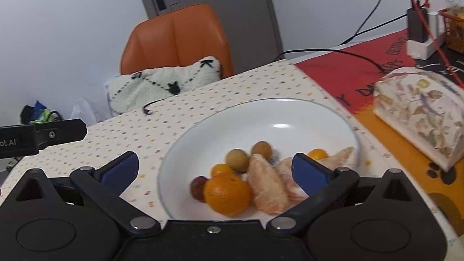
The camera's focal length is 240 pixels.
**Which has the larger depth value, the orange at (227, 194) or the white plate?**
white plate

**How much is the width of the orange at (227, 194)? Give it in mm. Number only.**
41

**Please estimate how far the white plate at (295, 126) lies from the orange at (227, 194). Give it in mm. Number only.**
133

